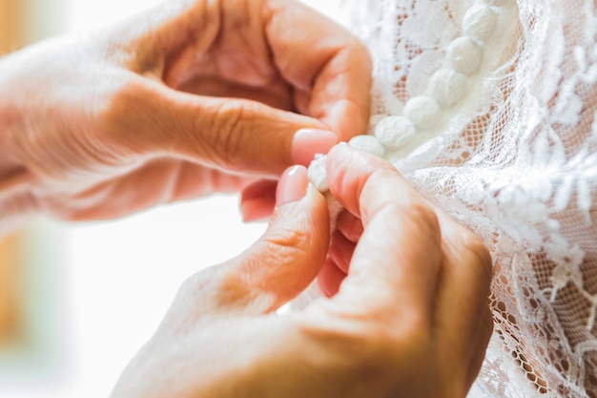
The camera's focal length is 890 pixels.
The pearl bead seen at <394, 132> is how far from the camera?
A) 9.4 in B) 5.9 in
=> A
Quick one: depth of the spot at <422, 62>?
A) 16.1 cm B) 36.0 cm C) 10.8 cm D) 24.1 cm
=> D
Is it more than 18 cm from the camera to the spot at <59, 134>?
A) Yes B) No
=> A
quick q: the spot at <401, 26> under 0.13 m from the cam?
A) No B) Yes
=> A
